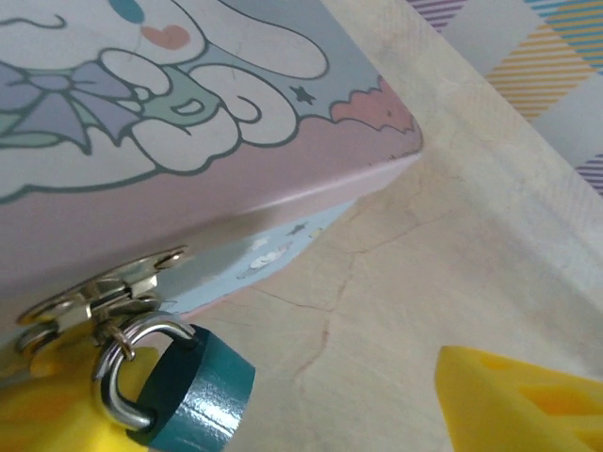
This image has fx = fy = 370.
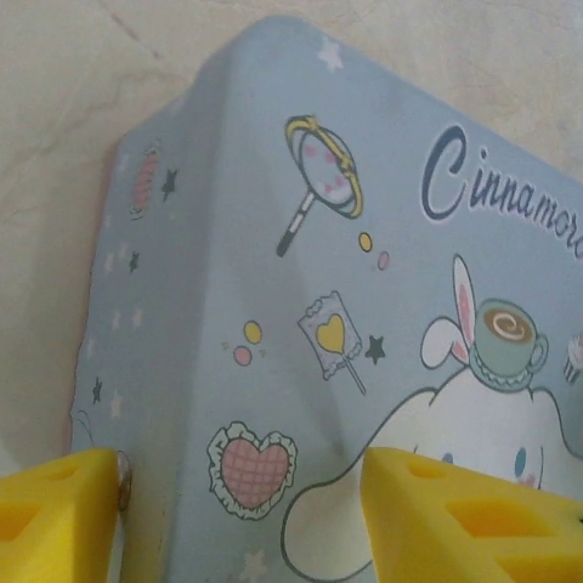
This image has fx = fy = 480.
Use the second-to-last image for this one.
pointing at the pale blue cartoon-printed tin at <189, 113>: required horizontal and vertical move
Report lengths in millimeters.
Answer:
left: 19 mm, up: 62 mm
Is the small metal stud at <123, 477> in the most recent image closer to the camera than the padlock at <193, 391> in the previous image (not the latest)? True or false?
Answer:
false
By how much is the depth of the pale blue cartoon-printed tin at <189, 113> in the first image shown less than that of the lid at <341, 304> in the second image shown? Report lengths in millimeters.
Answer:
29 mm
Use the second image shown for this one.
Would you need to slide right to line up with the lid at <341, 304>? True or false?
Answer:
true
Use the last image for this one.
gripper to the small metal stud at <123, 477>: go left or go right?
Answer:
left
